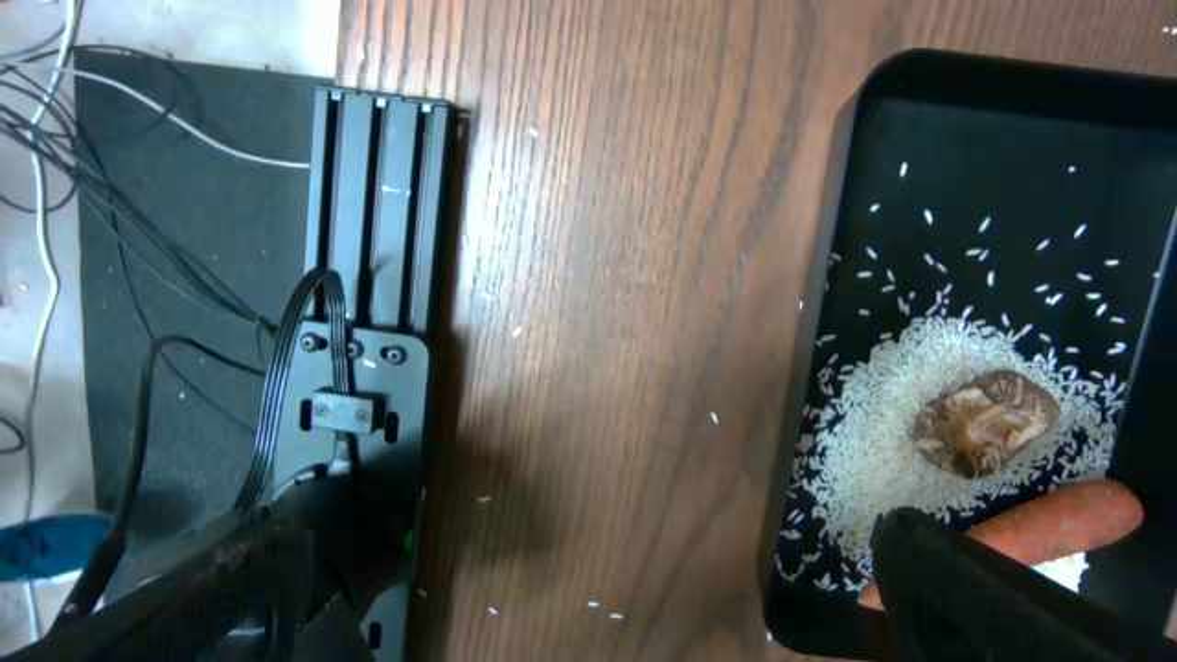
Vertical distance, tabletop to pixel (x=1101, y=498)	1.1 inches
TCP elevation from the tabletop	8.0 inches
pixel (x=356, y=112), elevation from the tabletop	0.8 inches
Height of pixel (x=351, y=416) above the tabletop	1.4 inches
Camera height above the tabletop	11.4 inches
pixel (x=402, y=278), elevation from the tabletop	0.7 inches
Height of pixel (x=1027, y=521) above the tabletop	0.9 inches
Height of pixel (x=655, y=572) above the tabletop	0.0 inches
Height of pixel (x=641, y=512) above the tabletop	0.0 inches
